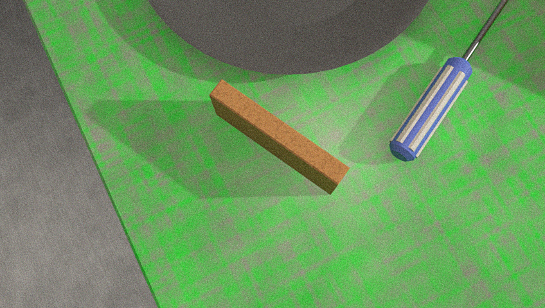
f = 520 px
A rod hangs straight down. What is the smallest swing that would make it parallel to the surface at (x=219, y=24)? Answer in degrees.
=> 69 deg.
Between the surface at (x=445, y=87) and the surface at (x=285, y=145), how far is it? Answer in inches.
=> 4.3in.
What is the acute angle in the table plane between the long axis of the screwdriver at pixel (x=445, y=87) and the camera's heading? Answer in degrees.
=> 36 deg.
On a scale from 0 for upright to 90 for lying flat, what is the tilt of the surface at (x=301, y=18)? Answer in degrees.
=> 90 deg.
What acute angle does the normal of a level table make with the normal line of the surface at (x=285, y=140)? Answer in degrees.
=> 0 deg.
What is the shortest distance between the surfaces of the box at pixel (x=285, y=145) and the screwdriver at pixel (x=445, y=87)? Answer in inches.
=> 1.3in.
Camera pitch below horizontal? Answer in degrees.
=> 77 deg.
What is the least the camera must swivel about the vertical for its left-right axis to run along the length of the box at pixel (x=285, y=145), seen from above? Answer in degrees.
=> 36 deg.
